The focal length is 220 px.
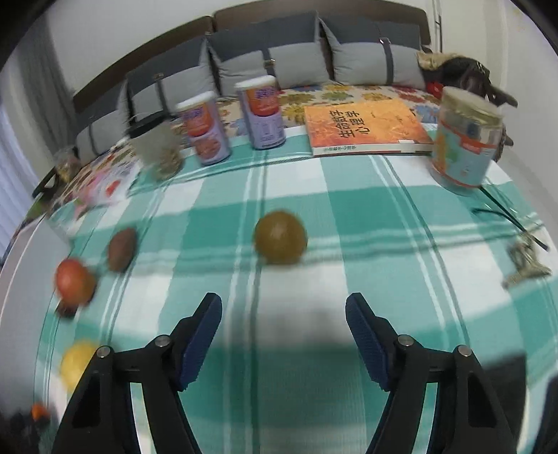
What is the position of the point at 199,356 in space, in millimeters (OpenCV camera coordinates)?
(-32, 51, 73)

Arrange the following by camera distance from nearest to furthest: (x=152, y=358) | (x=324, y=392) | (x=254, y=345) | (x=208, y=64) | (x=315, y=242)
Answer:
(x=152, y=358), (x=324, y=392), (x=254, y=345), (x=315, y=242), (x=208, y=64)

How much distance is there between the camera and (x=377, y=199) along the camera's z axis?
0.775 feet

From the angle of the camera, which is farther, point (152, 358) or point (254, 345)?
point (254, 345)

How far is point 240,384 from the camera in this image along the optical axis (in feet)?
0.443

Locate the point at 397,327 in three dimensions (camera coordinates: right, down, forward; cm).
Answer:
(9.2, 7.7, 14.0)

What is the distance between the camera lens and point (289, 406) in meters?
0.118

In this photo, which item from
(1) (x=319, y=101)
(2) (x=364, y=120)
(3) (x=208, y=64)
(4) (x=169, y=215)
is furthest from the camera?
(3) (x=208, y=64)

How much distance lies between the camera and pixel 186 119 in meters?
0.297

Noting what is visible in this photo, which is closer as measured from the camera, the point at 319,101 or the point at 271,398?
the point at 271,398

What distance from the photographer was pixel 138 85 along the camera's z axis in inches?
34.75

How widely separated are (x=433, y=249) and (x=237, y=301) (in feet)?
0.640

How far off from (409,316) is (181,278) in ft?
0.720

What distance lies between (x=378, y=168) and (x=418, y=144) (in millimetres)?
96

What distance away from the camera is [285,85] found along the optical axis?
0.931 meters

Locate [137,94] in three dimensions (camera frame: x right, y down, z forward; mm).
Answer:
(-808, -775, 904)

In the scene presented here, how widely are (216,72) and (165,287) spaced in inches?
45.71

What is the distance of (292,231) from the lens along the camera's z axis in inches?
7.15

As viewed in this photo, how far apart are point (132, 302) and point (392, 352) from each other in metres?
0.252

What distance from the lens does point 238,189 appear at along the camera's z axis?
29.5 centimetres

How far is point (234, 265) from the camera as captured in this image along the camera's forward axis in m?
0.212

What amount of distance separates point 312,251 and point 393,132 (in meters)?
0.248

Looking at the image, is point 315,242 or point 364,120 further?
point 364,120
